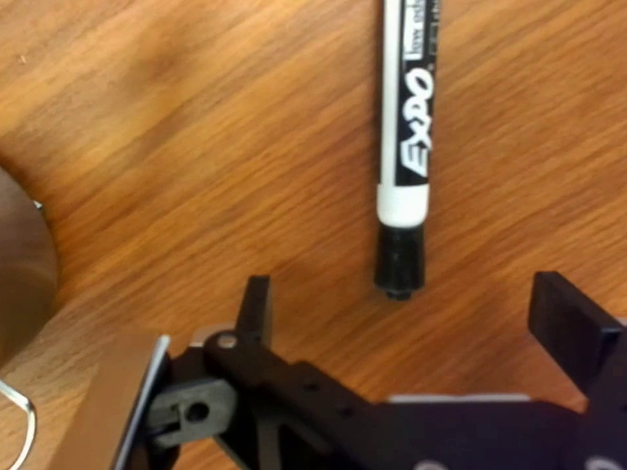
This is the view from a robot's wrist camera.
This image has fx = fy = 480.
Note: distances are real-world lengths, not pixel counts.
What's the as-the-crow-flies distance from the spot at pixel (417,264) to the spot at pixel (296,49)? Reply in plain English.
The direct distance between the spot at pixel (417,264) and the spot at pixel (296,49) works out to 9.0 cm.

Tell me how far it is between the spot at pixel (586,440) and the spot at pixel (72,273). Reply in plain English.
Going straight from the spot at pixel (586,440) to the spot at pixel (72,273) covers 18.0 cm.

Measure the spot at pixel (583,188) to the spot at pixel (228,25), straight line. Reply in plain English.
The actual distance between the spot at pixel (583,188) and the spot at pixel (228,25) is close to 14.6 cm.

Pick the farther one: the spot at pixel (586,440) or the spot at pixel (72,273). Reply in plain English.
In this photo, of the spot at pixel (586,440) and the spot at pixel (72,273), the more distant one is the spot at pixel (72,273).

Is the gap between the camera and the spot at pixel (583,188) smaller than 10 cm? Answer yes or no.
no

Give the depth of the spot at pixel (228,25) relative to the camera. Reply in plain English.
The spot at pixel (228,25) sits 16.5 cm from the camera.

